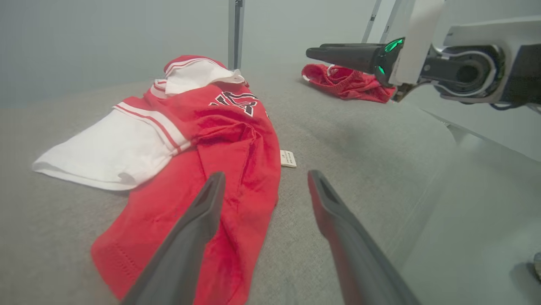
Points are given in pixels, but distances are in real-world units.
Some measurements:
As the crow flies, pixel (340,231) to pixel (240,288) is 10 centimeters.
Looking through the camera, pixel (340,231) is about 7 centimeters away.
Of pixel (36,188) and pixel (240,288), nearest the camera position is pixel (240,288).
